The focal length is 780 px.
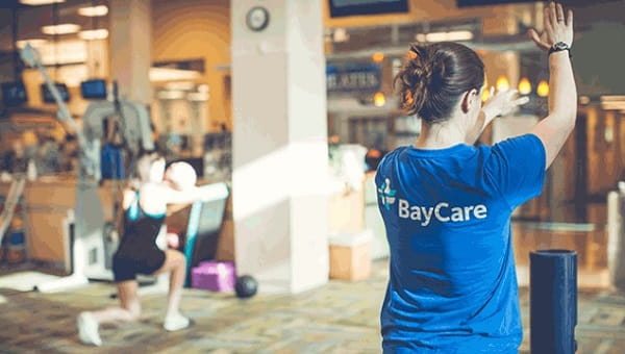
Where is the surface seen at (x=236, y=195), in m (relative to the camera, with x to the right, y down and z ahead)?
(-0.66, 0.16, 6.80)

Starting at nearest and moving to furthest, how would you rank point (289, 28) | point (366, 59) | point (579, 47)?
point (579, 47), point (289, 28), point (366, 59)

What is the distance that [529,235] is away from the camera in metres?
10.5

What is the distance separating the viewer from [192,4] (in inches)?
531

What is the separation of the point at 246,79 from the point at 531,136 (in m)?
5.35

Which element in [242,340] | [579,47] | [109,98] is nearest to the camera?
[579,47]

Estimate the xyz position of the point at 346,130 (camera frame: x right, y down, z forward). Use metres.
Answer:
(0.64, -0.87, 14.76)

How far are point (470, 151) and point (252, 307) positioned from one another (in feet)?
15.7

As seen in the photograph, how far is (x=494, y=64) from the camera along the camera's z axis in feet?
41.5

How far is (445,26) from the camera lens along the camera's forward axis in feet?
39.6

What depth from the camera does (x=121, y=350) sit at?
4977mm

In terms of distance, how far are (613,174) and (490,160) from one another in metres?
16.5

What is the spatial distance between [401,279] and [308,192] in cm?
517

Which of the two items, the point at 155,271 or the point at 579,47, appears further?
the point at 155,271

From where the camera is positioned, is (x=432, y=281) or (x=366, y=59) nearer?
(x=432, y=281)

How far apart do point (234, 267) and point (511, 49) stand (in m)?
4.48

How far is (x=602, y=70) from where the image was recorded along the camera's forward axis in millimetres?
2721

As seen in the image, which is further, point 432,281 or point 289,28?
point 289,28

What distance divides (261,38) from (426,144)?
5.19 metres

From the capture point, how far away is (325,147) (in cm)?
704

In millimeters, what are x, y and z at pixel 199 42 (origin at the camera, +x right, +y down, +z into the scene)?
(-1975, -2357, 13688)

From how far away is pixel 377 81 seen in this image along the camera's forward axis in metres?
11.8

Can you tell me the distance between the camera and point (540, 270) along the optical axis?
3693 millimetres
